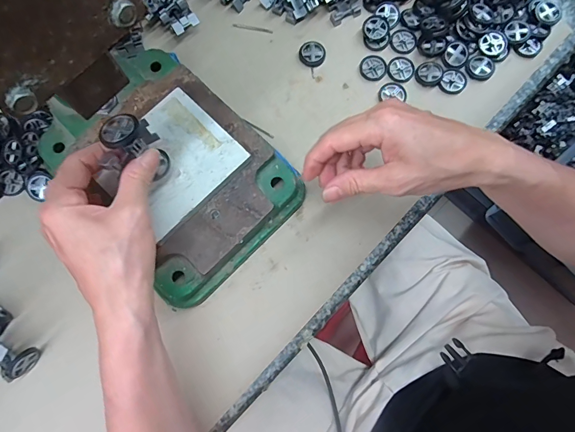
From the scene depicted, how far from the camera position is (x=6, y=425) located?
0.315m

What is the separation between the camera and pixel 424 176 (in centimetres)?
24.5

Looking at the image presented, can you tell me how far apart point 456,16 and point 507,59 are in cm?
6.9

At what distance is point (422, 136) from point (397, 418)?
292mm

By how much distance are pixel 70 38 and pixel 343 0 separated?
32.5 cm

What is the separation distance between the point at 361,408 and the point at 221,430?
0.181 meters

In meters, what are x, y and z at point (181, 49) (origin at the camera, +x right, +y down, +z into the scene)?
(-0.114, -0.180, 0.391)

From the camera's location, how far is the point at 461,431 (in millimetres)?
345

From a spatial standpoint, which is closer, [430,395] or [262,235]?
[262,235]

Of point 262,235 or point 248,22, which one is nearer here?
point 262,235

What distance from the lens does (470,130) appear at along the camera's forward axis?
0.826ft

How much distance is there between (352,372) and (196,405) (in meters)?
0.267

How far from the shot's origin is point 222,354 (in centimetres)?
32.2

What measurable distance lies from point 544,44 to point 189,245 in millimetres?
410

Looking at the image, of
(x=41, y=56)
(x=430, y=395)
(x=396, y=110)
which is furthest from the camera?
(x=430, y=395)

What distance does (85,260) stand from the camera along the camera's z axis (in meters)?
0.226

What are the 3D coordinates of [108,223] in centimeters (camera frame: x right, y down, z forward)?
(-11.5, 0.5, 23.2)

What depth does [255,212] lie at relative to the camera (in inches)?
12.06

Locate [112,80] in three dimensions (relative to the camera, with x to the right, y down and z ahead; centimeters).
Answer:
(-9.1, -7.0, 18.8)

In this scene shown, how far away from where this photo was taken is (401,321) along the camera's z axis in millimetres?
482

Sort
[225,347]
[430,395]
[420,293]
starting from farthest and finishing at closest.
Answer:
1. [420,293]
2. [430,395]
3. [225,347]

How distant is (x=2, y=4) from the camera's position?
121 mm
